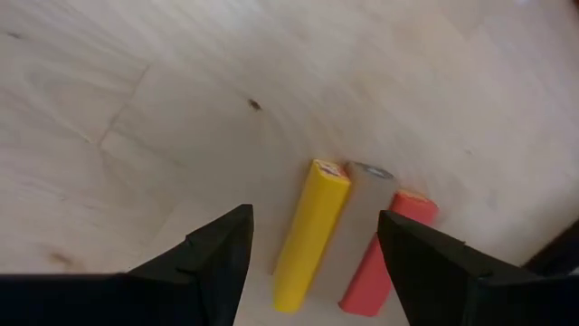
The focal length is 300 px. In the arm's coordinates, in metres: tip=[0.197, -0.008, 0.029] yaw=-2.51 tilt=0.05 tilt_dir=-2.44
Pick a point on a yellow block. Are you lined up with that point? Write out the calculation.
Yellow block: pixel (324, 191)
Spot straight below the gripper: (313, 191)
Gap right in the image ≈ 0.004 m
Gap up in the image ≈ 0.001 m
Image right, in the arm's axes = (cos(yaw), sin(yaw)) = (cos(-2.51), sin(-2.51)) = (-0.807, -0.590)
Image up, in the arm's axes = (-sin(yaw), cos(yaw)) = (0.590, -0.807)
Move = gap right × image right + gap up × image up = 0.004 × (-0.807, -0.590) + 0.001 × (0.590, -0.807) = (-0.003, -0.003) m
Goal = tip + move = (0.197, -0.008) + (-0.003, -0.003) = (0.194, -0.011) m
Length of the move = √((-0.003)² + (-0.003)²) = 0.004 m
Lined up (within 0.02 m)? 0.004 < 0.02, so yes
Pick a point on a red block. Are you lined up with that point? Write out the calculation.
Red block: pixel (371, 284)
Spot straight below the gripper: (313, 191)
Gap right in the image ≈ 0.032 m
Gap up in the image ≈ -0.056 m
Image right, in the arm's axes = (cos(yaw), sin(yaw)) = (cos(-2.51), sin(-2.51)) = (-0.807, -0.590)
Image up, in the arm's axes = (-sin(yaw), cos(yaw)) = (0.590, -0.807)
Move = gap right × image right + gap up × image up = 0.032 × (-0.807, -0.590) + (-0.056) × (0.590, -0.807) = (-0.059, 0.026) m
Goal = tip + move = (0.197, -0.008) + (-0.059, 0.026) = (0.138, 0.018) m
Length of the move = √((-0.059)² + 0.026²) = 0.064 m
Lined up (within 0.02 m)? 0.064 ≥ 0.02, so no
